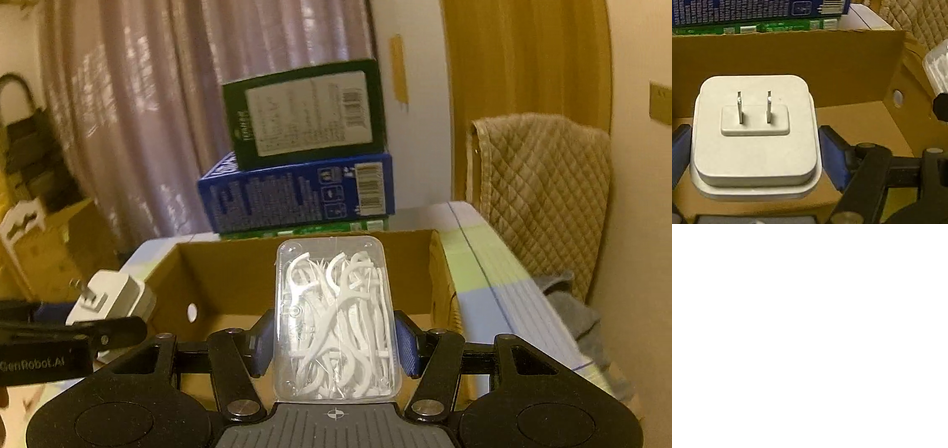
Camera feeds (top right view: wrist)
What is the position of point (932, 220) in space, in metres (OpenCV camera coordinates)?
(0.028, 0.026, 0.065)

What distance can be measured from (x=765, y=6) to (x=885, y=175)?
0.370 meters

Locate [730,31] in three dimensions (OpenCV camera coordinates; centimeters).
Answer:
(-11.1, -11.3, 41.8)

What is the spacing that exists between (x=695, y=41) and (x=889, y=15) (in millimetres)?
543

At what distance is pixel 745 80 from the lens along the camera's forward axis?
149mm

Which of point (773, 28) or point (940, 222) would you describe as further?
point (773, 28)

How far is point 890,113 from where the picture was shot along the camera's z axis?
47.2cm

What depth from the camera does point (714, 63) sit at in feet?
1.134

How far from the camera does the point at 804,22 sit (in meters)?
0.456

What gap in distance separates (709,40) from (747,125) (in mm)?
223

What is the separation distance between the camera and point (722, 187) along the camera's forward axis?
128 millimetres

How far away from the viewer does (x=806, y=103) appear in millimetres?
146

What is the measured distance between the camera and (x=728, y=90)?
0.145 m

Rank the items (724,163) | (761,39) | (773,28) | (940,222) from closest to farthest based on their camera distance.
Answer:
(940,222)
(724,163)
(761,39)
(773,28)

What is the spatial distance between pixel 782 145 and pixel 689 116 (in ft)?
0.989

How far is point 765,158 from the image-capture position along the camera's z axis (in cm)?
12.8

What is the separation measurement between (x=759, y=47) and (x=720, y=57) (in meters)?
0.046

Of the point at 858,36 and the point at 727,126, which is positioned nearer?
the point at 727,126

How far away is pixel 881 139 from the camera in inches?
17.01

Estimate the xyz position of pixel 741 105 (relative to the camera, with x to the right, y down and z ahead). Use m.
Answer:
(-0.029, -0.002, 0.132)

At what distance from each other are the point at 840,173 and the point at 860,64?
31.7 centimetres

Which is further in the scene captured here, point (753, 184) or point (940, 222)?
point (753, 184)

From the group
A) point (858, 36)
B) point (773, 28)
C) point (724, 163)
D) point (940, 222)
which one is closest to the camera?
point (940, 222)
